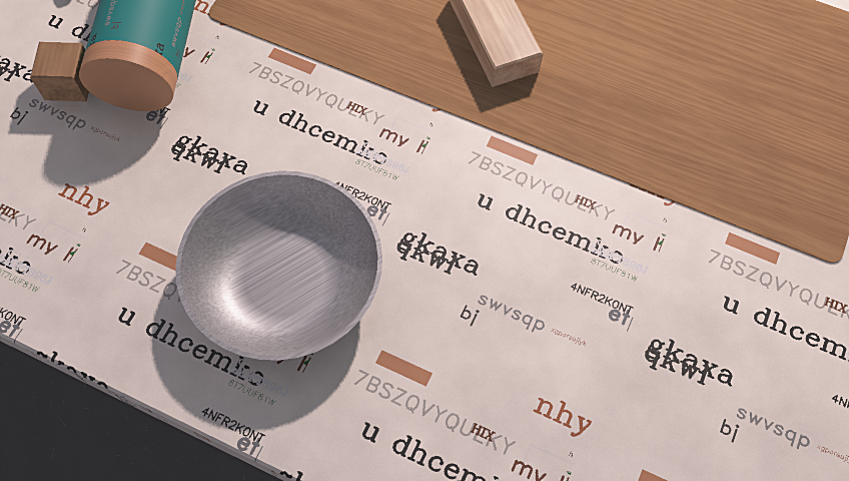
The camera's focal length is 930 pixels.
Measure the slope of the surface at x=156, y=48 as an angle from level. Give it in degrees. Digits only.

46

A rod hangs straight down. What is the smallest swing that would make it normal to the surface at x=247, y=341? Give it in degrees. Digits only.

45

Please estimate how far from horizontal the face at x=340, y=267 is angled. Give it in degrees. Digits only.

24

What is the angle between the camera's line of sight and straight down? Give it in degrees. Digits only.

25

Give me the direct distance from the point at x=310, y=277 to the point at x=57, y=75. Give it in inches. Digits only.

9

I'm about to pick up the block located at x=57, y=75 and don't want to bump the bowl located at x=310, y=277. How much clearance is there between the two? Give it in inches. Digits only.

6

